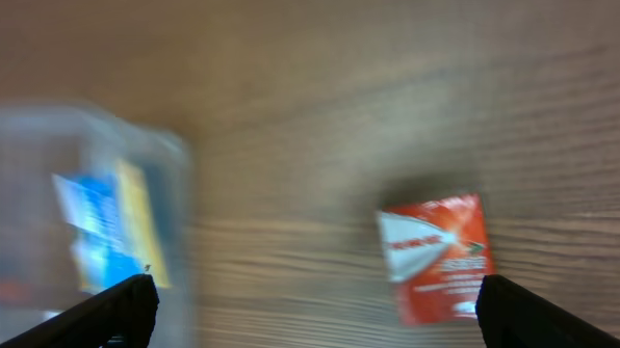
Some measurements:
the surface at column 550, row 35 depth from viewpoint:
24.8 centimetres
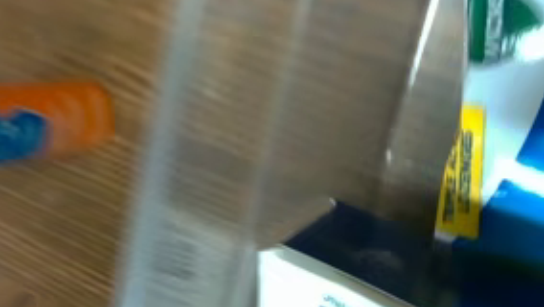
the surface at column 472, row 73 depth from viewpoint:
13.9 centimetres
